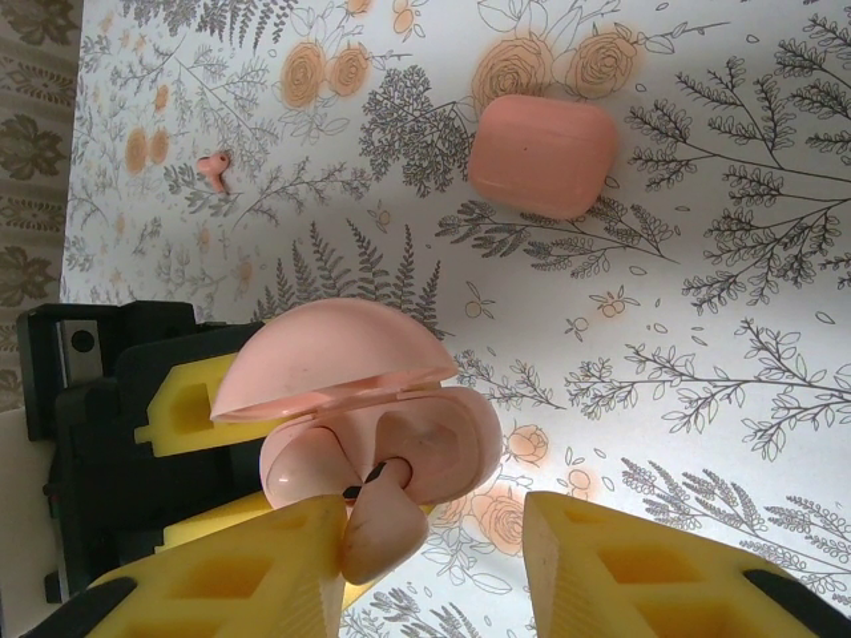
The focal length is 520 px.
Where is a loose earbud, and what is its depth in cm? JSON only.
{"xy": [213, 166], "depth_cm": 35.8}
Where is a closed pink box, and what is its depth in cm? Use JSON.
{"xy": [541, 156], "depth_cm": 20.2}
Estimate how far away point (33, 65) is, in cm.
55.0
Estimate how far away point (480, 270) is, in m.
0.242
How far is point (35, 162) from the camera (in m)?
0.567
